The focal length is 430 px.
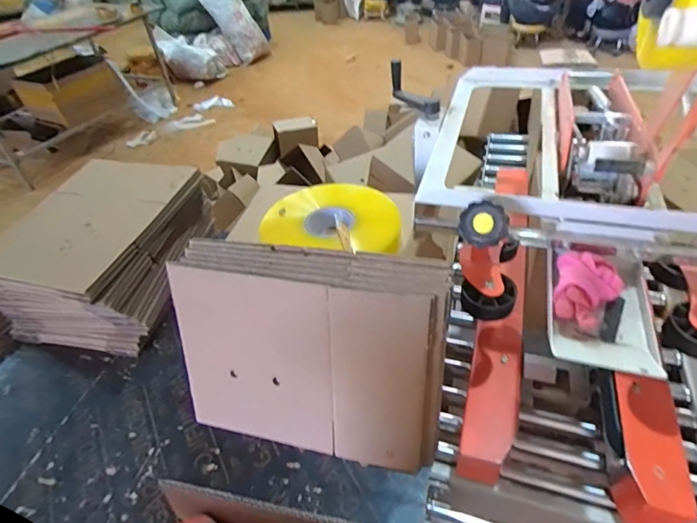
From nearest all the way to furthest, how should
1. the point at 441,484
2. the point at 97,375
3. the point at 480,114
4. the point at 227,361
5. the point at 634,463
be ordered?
the point at 634,463 → the point at 441,484 → the point at 227,361 → the point at 97,375 → the point at 480,114

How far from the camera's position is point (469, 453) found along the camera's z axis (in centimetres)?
65.3

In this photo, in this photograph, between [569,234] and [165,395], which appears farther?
[165,395]

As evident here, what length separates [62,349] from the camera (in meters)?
1.028

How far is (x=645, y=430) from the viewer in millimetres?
653

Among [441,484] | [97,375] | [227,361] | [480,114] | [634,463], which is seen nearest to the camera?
[634,463]

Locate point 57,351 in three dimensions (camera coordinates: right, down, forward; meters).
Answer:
(-0.691, 0.213, 1.021)

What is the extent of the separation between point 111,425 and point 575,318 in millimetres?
843

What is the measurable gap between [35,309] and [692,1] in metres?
1.250

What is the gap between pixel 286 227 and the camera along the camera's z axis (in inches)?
30.84

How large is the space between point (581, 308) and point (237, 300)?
54.7 cm

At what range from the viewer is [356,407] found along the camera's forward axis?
69.6 cm

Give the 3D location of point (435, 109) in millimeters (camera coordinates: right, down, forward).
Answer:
(187, -324, 912)

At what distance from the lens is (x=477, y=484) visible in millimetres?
707

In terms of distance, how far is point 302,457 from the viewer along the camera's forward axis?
740mm

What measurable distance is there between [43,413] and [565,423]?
102.9 centimetres

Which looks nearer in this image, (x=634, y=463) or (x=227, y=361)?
(x=634, y=463)

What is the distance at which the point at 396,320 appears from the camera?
585mm

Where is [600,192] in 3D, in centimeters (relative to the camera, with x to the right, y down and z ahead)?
(42.4, -11.6, 71.9)

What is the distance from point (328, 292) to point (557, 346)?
0.994ft

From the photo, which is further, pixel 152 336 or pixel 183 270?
pixel 152 336

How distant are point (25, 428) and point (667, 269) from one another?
118.5 cm

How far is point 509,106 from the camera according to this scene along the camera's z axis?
166.2cm
